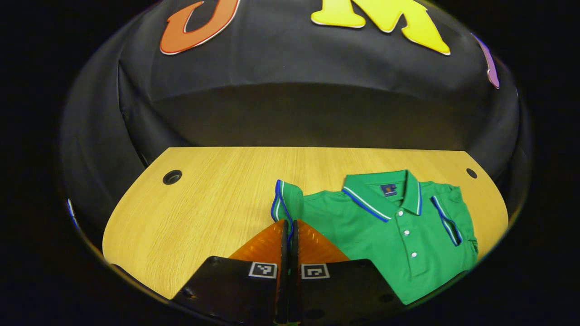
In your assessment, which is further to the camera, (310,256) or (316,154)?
(316,154)

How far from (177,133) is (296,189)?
39.3cm

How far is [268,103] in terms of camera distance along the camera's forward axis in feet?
0.896

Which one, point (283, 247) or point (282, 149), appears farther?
point (282, 149)

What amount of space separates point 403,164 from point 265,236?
378 millimetres

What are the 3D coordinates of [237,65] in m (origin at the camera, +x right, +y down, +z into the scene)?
(-0.106, -0.233, 0.217)

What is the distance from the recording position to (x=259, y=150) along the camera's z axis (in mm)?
353

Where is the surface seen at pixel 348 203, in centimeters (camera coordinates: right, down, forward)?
(9.3, 6.9, 20.5)

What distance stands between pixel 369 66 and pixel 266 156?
0.331 m

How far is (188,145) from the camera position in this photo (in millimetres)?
355

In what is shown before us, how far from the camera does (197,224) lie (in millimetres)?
173

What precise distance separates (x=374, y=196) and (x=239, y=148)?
0.333 m

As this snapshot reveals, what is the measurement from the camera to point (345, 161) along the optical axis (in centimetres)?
30.7

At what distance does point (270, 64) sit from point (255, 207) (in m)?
0.299

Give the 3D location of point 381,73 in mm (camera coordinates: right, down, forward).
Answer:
(197, -220, 199)

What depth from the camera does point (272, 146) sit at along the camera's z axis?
0.351 metres

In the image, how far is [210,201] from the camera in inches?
8.45

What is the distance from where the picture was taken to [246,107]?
0.279 m

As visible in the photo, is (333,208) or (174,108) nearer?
(333,208)

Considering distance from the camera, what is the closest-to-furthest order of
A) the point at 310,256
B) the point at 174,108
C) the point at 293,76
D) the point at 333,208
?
the point at 310,256
the point at 333,208
the point at 293,76
the point at 174,108

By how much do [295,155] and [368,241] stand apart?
24.7 centimetres

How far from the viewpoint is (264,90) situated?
0.834 feet

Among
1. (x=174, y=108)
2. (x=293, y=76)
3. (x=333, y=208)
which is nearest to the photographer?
(x=333, y=208)
